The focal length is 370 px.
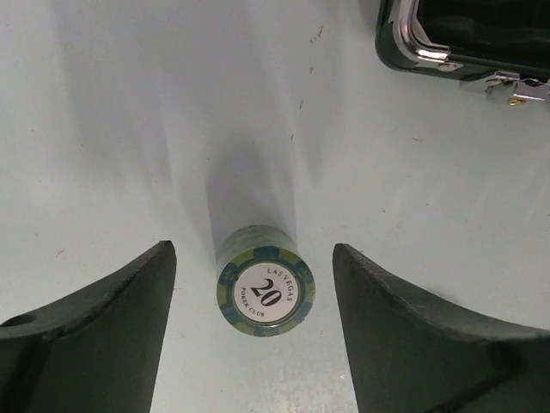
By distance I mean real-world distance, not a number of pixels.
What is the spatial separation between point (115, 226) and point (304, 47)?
11.9cm

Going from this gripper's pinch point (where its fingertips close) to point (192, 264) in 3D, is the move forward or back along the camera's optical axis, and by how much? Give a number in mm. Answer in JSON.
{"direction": "forward", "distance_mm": 30}

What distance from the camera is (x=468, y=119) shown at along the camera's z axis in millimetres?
176

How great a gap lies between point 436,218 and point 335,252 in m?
0.07

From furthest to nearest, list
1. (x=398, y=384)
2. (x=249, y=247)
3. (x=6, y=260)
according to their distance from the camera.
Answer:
1. (x=6, y=260)
2. (x=249, y=247)
3. (x=398, y=384)

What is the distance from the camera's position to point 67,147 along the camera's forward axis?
0.16m

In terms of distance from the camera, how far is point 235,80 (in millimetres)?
162

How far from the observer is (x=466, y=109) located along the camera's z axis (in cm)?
17.5

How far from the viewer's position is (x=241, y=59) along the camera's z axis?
0.526 ft

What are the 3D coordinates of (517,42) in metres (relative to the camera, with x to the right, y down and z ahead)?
(0.081, -0.055, 0.127)

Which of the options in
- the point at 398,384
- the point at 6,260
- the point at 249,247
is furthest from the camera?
the point at 6,260

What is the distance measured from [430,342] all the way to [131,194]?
0.467ft

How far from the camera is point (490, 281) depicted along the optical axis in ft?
0.64

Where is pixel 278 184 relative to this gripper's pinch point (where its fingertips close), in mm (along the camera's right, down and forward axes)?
(11, -28, 25)

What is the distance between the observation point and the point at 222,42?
158mm

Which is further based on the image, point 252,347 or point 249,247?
point 252,347

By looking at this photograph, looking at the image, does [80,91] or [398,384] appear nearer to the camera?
[398,384]

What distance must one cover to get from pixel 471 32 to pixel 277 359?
0.552 ft

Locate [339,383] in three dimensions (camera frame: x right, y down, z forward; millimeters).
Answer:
(35, 96, 201)

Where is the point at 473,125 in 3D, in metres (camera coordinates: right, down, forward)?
(0.092, -0.038, 0.177)

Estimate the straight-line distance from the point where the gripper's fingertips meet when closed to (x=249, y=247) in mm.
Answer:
2

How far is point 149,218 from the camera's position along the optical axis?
0.17 metres

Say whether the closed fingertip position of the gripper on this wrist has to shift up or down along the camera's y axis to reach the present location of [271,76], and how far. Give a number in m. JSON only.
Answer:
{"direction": "up", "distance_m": 0.075}

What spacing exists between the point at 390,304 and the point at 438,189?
0.371 feet

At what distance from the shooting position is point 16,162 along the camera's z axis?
0.527 ft

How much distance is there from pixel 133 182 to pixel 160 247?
49 mm

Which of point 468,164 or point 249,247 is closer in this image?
point 249,247
